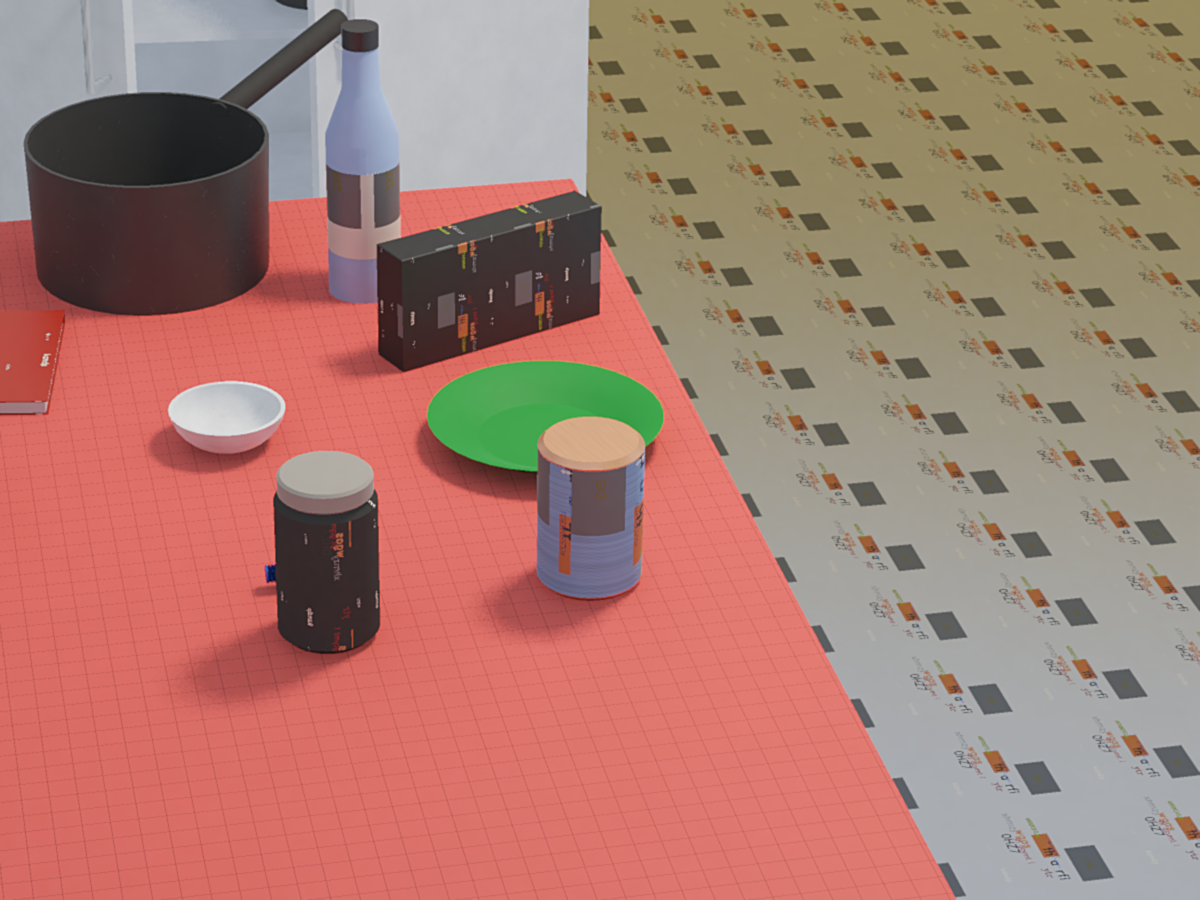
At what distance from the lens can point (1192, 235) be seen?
16.075 ft

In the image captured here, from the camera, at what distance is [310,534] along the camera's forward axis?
7.136 ft

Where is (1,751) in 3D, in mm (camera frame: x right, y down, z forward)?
(-385, 194, 2116)

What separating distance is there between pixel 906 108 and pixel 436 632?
3194 mm

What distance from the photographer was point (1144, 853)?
3508 millimetres

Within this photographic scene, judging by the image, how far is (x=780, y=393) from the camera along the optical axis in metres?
4.430

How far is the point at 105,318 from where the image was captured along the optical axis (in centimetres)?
267.0

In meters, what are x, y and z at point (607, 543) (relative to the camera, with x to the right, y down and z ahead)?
(0.005, 0.064, 2.268)

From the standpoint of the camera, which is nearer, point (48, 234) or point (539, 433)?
point (539, 433)

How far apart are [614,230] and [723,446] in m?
0.684

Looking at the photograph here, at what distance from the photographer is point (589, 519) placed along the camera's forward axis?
2.256 meters

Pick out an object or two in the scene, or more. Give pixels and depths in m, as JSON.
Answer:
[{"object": "plate", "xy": [532, 402], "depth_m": 2.542}, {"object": "jar", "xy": [327, 552], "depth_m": 2.181}]

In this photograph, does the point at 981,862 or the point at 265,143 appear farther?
the point at 981,862

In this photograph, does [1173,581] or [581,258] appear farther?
[1173,581]

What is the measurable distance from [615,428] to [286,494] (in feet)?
0.811

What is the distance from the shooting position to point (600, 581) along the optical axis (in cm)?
228.1

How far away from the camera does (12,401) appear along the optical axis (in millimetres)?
2515

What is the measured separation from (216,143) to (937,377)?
186.3 centimetres
